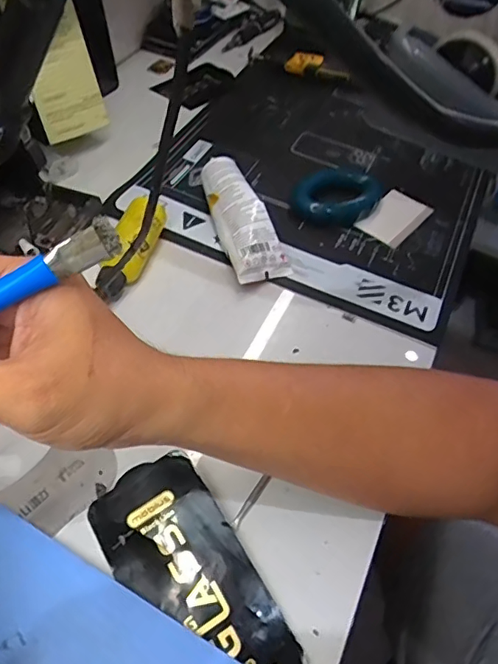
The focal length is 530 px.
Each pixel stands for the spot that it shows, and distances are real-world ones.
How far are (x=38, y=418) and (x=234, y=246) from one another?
0.291 meters

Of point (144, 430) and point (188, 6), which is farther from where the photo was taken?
point (144, 430)

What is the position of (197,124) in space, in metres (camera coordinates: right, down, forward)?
(-0.061, -0.245, 0.625)

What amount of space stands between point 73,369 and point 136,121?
0.455 meters

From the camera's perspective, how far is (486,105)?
2.079 ft

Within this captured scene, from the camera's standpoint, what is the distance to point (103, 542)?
12.97 inches

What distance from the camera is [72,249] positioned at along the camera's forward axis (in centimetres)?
22.7

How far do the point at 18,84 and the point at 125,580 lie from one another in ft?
1.086

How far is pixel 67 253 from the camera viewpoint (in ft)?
0.743

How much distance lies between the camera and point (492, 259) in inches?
51.38

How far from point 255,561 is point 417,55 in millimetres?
598

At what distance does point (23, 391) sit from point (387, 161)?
1.770 feet

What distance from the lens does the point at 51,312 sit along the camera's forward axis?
0.228 meters

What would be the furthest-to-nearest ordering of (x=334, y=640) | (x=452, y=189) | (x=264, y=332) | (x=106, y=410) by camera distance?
1. (x=452, y=189)
2. (x=264, y=332)
3. (x=334, y=640)
4. (x=106, y=410)

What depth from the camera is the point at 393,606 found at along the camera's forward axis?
0.552 metres

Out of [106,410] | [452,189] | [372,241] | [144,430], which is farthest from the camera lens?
[452,189]

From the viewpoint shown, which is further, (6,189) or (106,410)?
(6,189)

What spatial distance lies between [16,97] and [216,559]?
13.31 inches

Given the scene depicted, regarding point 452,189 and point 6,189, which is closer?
point 6,189

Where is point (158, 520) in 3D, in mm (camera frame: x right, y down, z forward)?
(-58, 121, 339)

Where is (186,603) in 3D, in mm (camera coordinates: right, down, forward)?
(-37, 161, 314)

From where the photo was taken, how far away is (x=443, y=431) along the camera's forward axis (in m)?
0.307

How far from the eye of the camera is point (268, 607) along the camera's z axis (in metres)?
0.314
